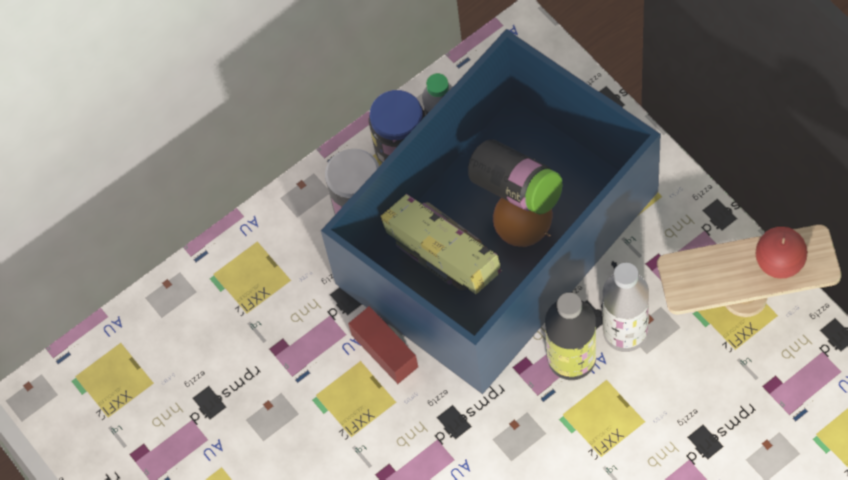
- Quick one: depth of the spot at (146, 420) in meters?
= 2.97
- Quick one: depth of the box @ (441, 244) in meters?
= 2.89
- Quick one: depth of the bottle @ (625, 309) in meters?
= 2.83
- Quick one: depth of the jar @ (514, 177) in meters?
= 2.91
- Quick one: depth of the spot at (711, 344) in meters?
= 2.95
